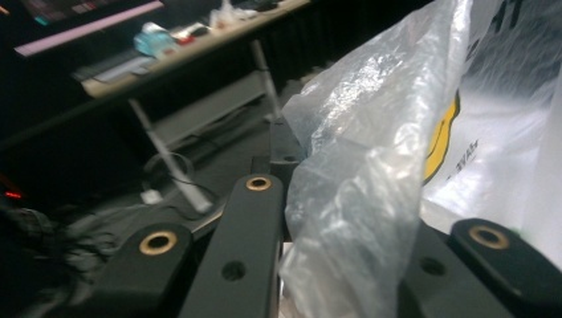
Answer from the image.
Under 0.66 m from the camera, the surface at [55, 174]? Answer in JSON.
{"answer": false}
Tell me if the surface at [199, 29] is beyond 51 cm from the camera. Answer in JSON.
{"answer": true}
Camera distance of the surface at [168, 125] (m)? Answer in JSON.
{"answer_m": 1.564}
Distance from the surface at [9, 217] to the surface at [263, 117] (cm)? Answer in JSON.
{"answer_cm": 147.7}
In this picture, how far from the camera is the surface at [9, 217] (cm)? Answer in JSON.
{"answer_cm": 132.0}
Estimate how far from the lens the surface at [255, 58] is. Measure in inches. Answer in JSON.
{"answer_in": 67.4}
